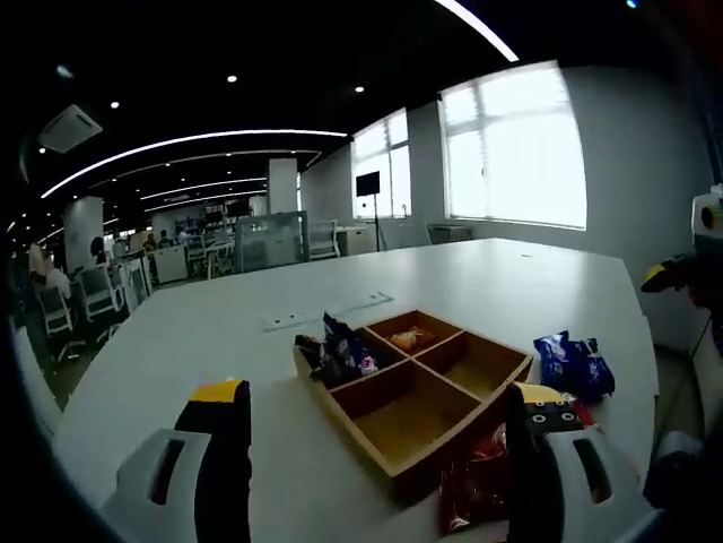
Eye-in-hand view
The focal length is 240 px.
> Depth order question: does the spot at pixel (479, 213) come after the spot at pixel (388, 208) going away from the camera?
No
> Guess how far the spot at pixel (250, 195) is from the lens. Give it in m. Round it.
5.77 meters
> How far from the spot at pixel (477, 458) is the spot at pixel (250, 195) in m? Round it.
7.11 meters
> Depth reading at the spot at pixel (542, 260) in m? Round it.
0.91 meters
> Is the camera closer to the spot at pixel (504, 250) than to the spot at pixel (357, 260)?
No
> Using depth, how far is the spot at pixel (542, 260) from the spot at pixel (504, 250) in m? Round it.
0.30 meters
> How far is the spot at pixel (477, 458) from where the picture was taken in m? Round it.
0.13 meters
